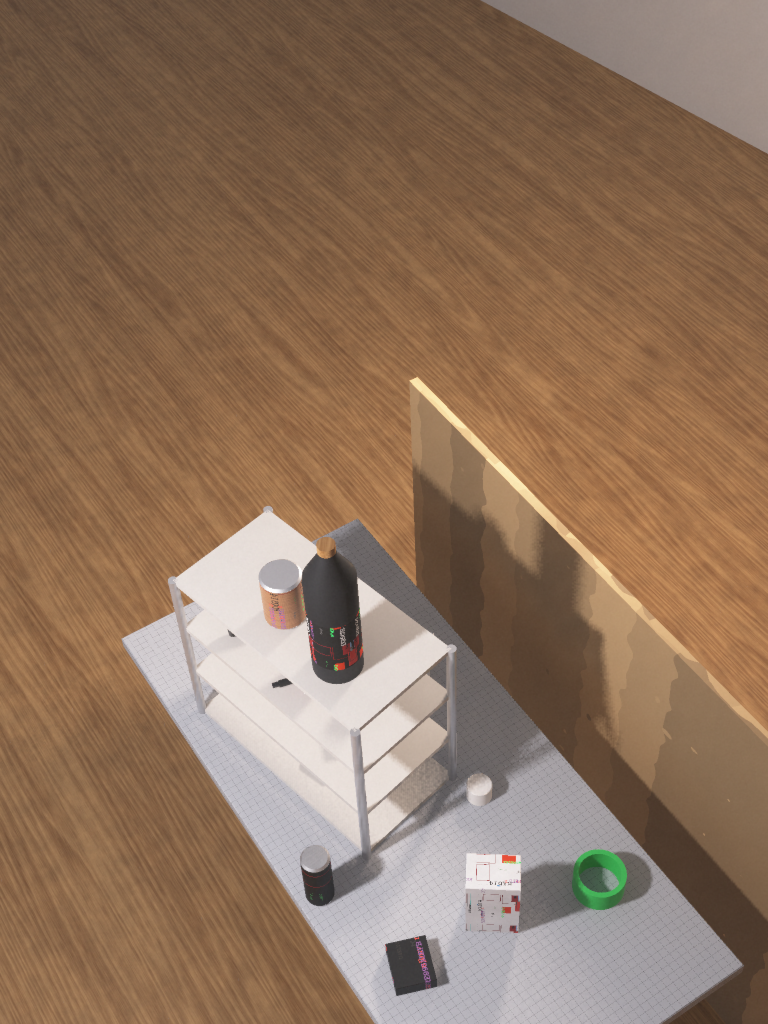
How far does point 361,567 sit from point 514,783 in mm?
615

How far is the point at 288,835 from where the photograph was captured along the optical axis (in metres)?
2.769

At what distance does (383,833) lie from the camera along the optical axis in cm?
275.3

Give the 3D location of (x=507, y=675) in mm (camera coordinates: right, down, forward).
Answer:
(279, 369, 3355)

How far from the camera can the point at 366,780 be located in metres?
2.674

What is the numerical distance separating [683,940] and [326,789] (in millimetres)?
705

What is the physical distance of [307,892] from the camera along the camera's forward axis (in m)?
2.646

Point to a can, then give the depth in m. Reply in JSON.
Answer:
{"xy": [317, 875], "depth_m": 2.582}

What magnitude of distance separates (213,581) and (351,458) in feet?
5.518

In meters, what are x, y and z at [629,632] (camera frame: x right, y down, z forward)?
(0.452, 0.222, 2.736)

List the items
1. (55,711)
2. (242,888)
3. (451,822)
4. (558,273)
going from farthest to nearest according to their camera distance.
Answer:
(558,273) → (55,711) → (242,888) → (451,822)

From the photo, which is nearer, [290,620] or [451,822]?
[290,620]

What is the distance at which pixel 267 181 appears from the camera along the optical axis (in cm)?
518.9

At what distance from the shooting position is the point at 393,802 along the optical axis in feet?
9.170

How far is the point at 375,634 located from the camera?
100.59 inches

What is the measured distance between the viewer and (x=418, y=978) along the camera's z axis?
8.350 feet

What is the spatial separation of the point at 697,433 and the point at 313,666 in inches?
84.10

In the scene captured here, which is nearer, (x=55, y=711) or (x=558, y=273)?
(x=55, y=711)
